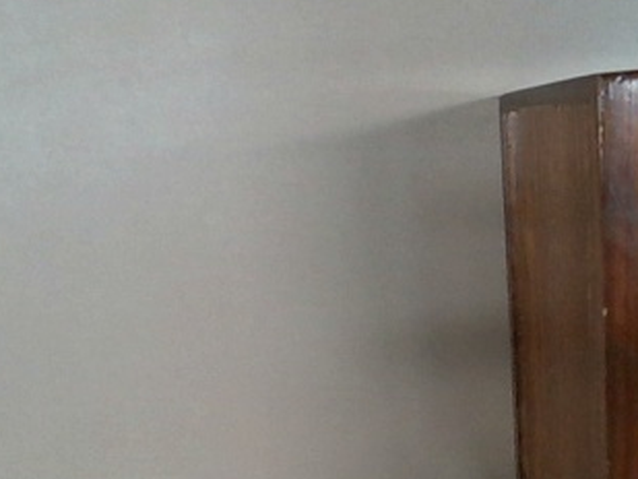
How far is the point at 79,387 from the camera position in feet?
2.001

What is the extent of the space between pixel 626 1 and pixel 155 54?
33.5 cm

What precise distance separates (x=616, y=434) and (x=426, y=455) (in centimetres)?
24.3

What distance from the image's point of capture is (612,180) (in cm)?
37.8

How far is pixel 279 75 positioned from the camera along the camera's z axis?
1.907 feet

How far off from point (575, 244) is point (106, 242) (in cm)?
34.0

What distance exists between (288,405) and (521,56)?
31.0 cm

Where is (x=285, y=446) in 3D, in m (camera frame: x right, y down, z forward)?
(-0.026, 0.162, 0.615)

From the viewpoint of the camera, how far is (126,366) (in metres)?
0.608

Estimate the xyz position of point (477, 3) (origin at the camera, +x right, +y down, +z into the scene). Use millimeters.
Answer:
(112, -165, 574)

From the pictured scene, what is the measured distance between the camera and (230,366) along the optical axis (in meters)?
0.608

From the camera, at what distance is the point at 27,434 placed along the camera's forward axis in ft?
2.017

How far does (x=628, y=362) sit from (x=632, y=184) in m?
0.087

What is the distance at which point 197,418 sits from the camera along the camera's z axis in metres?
0.613

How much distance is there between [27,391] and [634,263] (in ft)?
1.482

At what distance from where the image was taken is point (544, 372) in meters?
0.513

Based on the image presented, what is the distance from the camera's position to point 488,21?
576mm

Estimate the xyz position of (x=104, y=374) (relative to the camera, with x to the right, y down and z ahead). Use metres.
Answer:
(-0.164, 0.104, 0.609)
